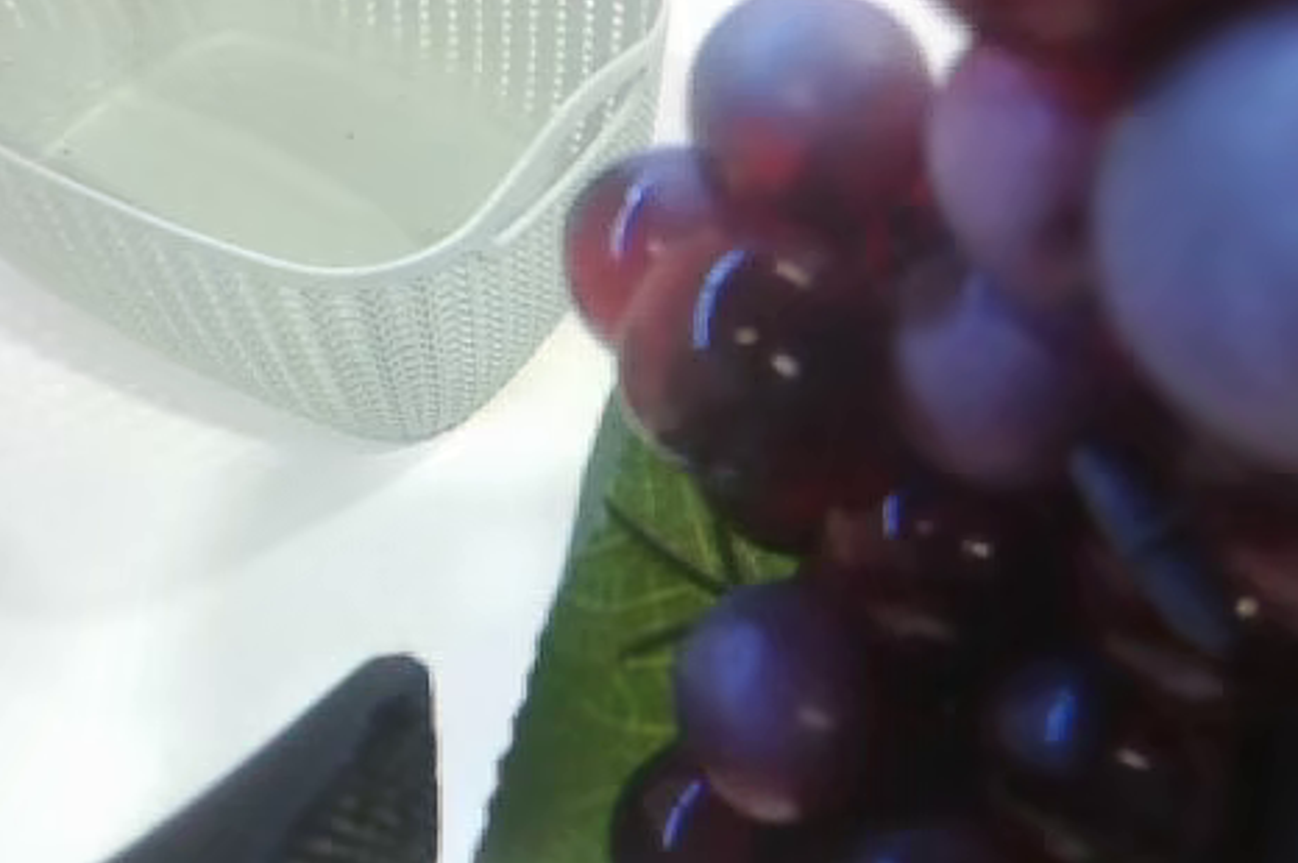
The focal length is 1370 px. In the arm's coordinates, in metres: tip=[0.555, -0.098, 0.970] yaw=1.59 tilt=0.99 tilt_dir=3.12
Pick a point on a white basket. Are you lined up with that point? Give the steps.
White basket: at (260, 68)
Where the gripper would land if lowered straight down: (804, 745)
Error right in the picture ≈ -0.168 m
Error up in the picture ≈ 0.313 m
Picture right, in the arm's axes = (cos(yaw), sin(yaw)) = (cos(1.59), sin(1.59)) = (-0.019, 1.000)
Picture up, in the arm's axes = (-sin(yaw), cos(yaw)) = (-1.000, -0.019)
Move = error right × picture right + error up × picture up = -0.168 × (-0.019, 1.000) + 0.313 × (-1.000, -0.019) = (-0.310, -0.174) m
Goal = tip + move = (0.555, -0.098) + (-0.310, -0.174) = (0.245, -0.272) m
Distance to move = √((-0.310)² + (-0.174)²) = 0.355 m
Lined up (within 0.02 m)? 0.355 ≥ 0.02, so no
